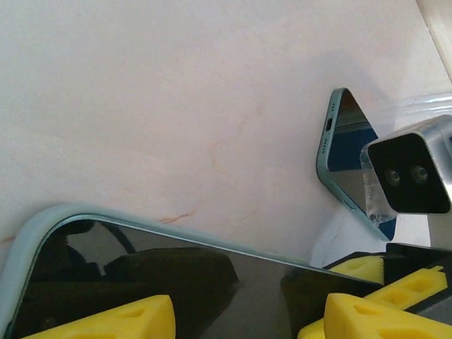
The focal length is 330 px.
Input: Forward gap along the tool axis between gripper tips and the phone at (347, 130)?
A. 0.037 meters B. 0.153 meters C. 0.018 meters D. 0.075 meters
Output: B
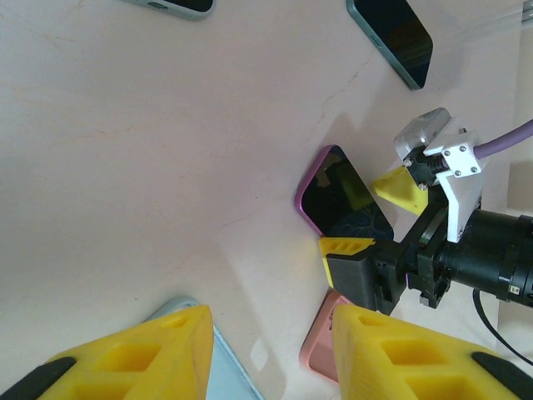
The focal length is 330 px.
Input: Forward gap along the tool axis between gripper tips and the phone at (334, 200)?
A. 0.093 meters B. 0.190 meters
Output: B
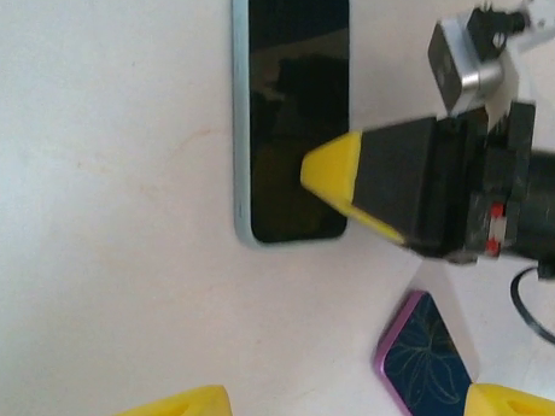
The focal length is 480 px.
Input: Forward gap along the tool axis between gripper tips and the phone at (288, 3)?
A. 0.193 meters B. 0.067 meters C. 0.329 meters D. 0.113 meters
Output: A
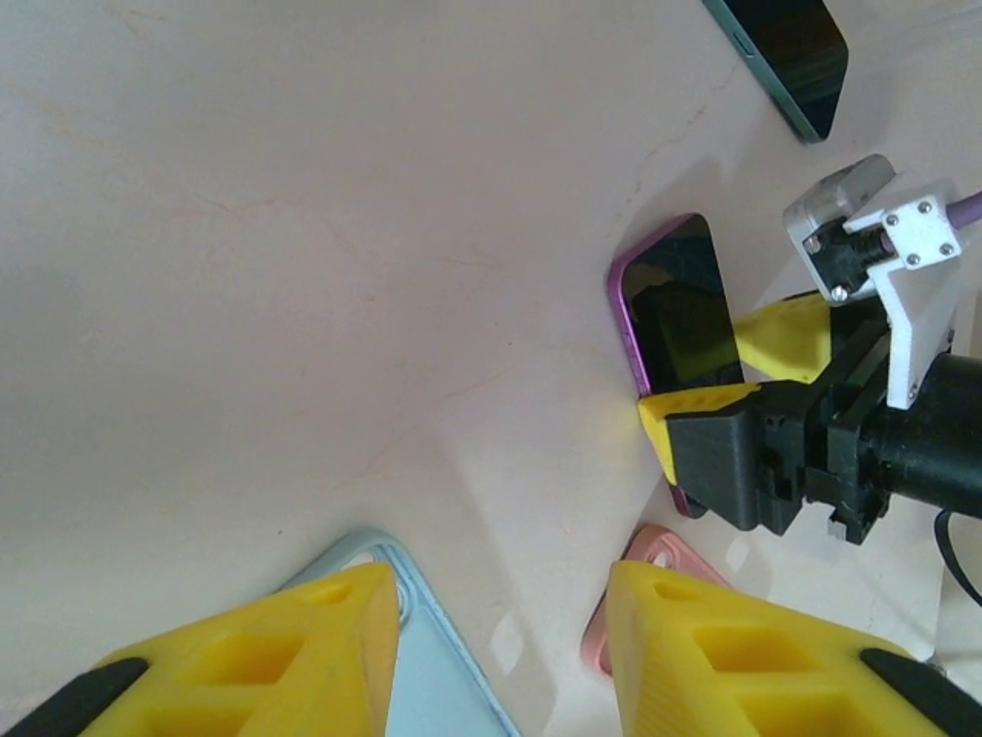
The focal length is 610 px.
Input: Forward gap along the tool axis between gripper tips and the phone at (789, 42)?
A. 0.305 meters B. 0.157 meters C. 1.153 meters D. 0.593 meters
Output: A
